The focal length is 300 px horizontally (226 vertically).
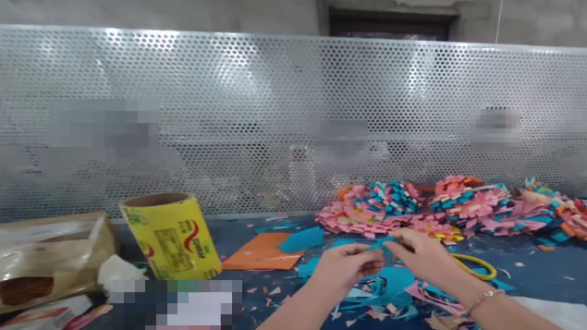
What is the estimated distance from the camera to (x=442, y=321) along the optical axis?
0.279 meters

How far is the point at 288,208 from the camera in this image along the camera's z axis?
821 millimetres

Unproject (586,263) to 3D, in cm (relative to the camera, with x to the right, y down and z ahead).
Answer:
(47.4, 20.2, 35.6)

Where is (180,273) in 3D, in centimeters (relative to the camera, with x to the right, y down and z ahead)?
(-16.0, 20.7, 46.0)

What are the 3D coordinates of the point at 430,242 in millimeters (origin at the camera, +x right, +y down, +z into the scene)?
(158, 119, 317)

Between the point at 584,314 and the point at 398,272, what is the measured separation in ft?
0.825

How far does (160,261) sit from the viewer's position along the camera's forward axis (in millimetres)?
457

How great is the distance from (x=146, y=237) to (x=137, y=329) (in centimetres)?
15.5

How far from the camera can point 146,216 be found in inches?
17.34

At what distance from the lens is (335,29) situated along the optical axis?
239.1 centimetres

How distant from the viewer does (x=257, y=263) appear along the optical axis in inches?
20.49

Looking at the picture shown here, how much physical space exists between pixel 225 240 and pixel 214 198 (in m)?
0.265

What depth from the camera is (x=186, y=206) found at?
0.450 metres

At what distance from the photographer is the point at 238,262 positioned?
0.537m

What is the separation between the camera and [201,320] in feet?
1.201

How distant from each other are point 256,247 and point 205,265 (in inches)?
5.08
